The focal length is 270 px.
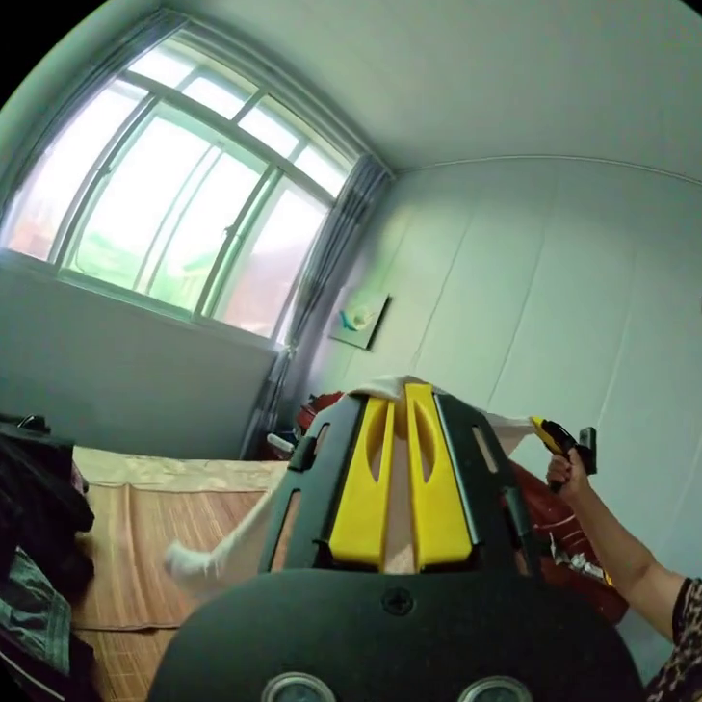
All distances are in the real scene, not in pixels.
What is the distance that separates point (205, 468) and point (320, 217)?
225.7 cm

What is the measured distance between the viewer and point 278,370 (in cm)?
237.9

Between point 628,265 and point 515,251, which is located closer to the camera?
point 628,265

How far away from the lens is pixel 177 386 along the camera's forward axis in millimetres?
1863

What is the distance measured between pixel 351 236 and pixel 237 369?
1.566 metres

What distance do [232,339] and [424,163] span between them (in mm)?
2388

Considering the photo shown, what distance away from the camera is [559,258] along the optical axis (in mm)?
1253

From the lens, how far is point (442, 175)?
2.146 meters

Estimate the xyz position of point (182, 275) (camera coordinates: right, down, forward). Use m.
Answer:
(-1.313, -0.606, 1.891)

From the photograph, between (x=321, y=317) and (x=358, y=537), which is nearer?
(x=358, y=537)

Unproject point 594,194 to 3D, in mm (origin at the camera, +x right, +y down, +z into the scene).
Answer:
(1512, -1131, 1152)

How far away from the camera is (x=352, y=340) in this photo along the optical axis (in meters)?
2.233

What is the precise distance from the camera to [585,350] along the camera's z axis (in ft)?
3.421

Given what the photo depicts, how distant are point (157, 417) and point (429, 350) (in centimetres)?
206.3

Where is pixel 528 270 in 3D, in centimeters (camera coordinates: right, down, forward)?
(103.8, -52.7, 138.0)

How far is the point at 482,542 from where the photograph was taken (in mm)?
51

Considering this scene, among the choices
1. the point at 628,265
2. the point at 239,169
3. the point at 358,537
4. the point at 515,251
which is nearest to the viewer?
the point at 358,537

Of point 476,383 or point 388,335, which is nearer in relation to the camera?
point 476,383

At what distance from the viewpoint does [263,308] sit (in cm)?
234.3

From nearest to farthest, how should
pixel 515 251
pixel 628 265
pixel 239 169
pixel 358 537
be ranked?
pixel 358 537 < pixel 628 265 < pixel 515 251 < pixel 239 169

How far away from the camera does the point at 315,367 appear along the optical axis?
2498 millimetres

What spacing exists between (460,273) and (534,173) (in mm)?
1055

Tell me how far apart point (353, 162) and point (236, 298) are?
1.730 meters
